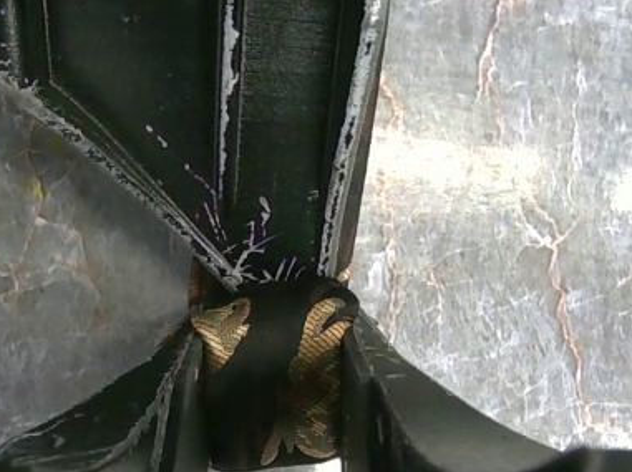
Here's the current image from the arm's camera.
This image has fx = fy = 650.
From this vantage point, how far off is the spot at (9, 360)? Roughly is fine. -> That's 0.15 m.
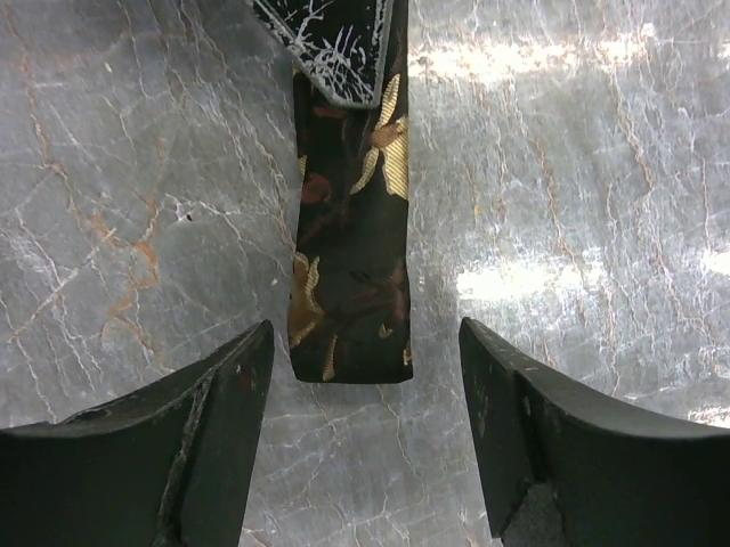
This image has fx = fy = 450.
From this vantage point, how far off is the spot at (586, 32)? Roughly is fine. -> That's 0.14 m.
